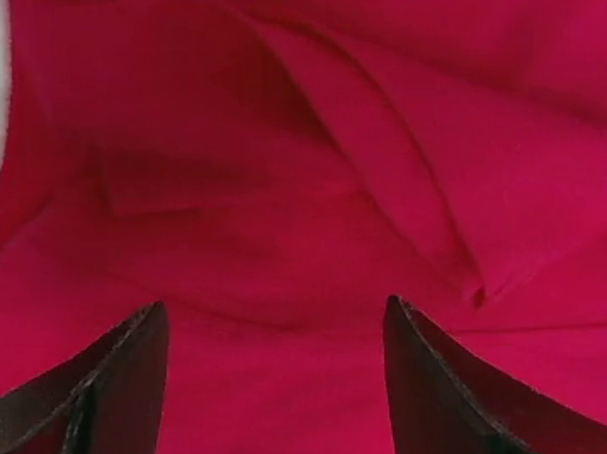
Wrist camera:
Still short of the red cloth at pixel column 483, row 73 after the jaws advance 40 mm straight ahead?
Yes.
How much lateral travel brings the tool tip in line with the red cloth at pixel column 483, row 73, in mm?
Right by 61 mm.
